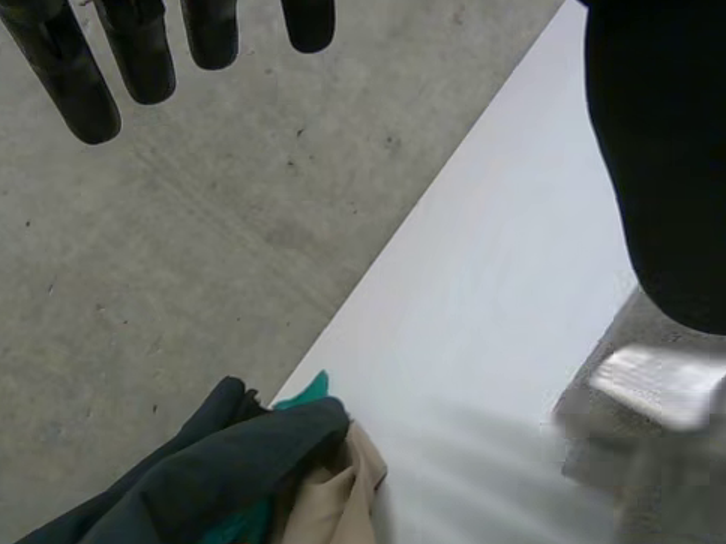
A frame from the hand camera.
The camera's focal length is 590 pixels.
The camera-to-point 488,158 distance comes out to 65.4 cm.
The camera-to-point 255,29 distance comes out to 67.4 cm.
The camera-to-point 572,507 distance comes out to 26.4 cm.
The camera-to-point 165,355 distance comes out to 61.9 cm.
